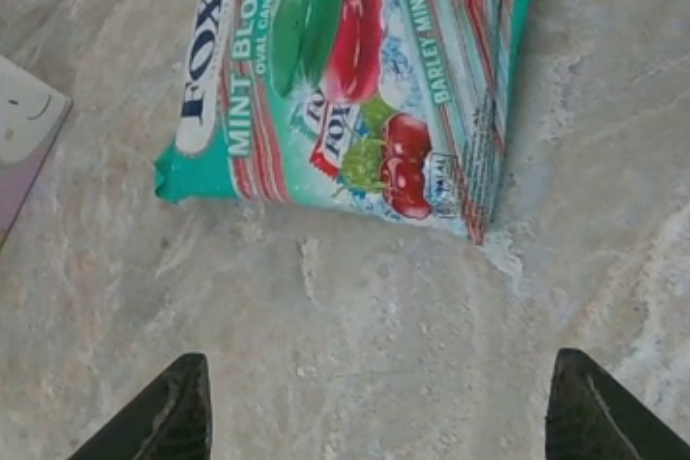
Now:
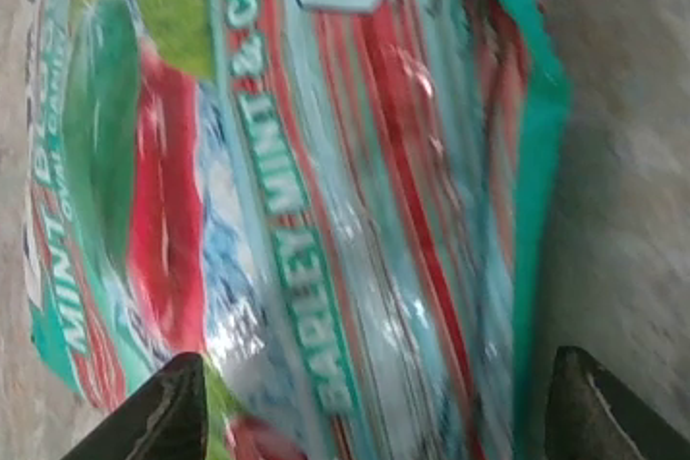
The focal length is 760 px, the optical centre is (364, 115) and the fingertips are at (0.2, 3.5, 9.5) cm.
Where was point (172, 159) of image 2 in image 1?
[366, 17]
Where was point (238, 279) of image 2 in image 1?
[400, 58]
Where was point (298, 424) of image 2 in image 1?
[423, 112]
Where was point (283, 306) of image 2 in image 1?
[421, 65]
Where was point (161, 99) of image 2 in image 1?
out of view
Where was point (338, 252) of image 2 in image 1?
[445, 46]
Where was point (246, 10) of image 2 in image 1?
out of view
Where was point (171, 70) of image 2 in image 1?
out of view
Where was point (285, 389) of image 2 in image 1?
[417, 100]
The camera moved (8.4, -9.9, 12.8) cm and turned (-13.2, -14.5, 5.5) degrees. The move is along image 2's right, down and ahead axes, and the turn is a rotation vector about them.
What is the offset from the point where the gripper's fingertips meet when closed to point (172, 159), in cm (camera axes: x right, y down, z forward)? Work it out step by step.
Match in image 1: (366, 17)
Lens distortion: small
With the camera's turn undone = (366, 17) rotated by (13.2, 14.5, -5.5) degrees = (550, -187)
Shift in x = 550 - 172 = 378 px
Pixels from centre = 550 - 364 = 186 px
Depth = (focal length × move right - pixels from centre × move ahead) / shift = (760 × 8.4 - 186 × 12.8) / 378 = (6384 - 2380.8) / 378 = 4003.2 / 378 = 10.6 cm
Right of the camera = (x - centre x) × depth / focal length = (172 - 364) × 10.6 / 760 = -2.7 cm
Down from the camera = (y - centre y) × depth / focal length = (159 - 115) × 10.6 / 760 = 0.6 cm
From the fingertips = (right, down, depth) - fingertips = (-2.7, 0.6, 10.6) - (0.2, 3.5, 9.5) = (-2.9, -2.9, 1.1) cm
Between the fingers? no
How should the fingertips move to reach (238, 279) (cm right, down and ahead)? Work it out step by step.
Match in image 1: (400, 58)
Lens distortion: small
With the camera's turn undone = (400, 58) rotated by (13.2, 14.5, -5.5) degrees = (591, -146)
Shift in y = -146 - 279 = -425 px
Pixels from centre = -146 - 115 = -261 px
Depth = (focal length × move down - pixels from centre × move ahead) / shift = (760 × (-9.9) - (-261) × 12.8) / (-425) = (-7524 - (-3340.8)) / (-425) = -4183.2 / (-425) = 9.8 cm
Right of the camera = (x - centre x) × depth / focal length = (238 - 364) × 9.8 / 760 = -1.6 cm
Down from the camera = (y - centre y) × depth / focal length = (279 - 115) × 9.8 / 760 = 2.1 cm
From the fingertips = (right, down, depth) - fingertips = (-1.6, 2.1, 9.8) - (0.2, 3.5, 9.5) = (-1.8, -1.4, 0.3) cm
Between the fingers? maybe
